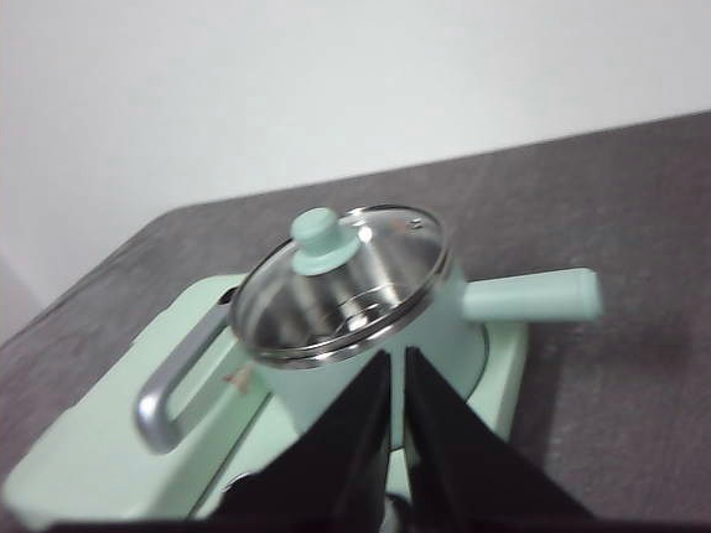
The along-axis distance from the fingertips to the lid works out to 229 mm.
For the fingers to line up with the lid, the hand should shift 29 mm left.
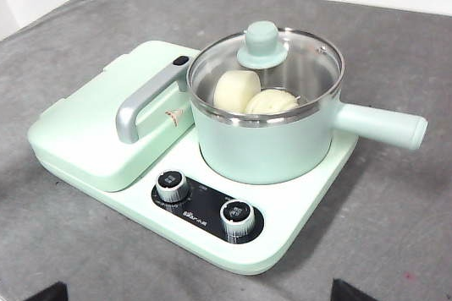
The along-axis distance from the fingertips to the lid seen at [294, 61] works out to 325 mm.
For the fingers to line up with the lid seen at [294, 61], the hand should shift 101 mm right.
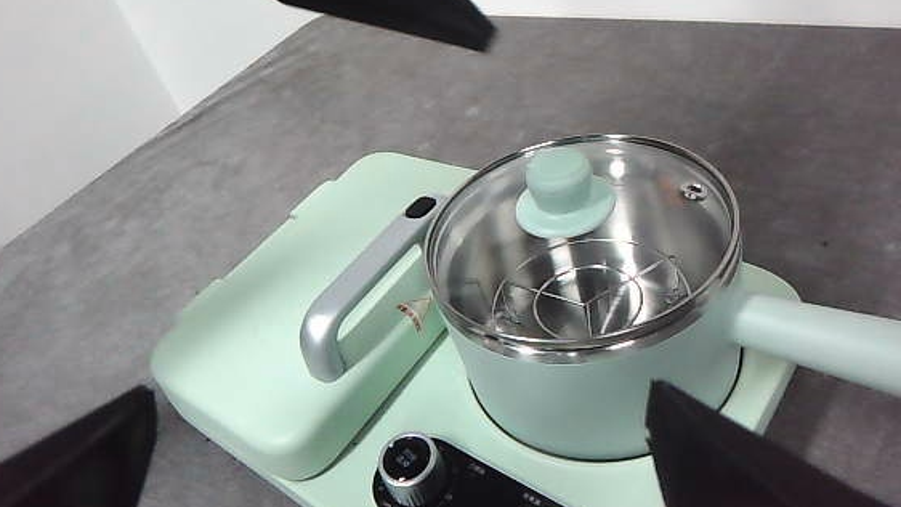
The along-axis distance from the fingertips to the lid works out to 245 mm.
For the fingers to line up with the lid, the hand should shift 96 mm right.
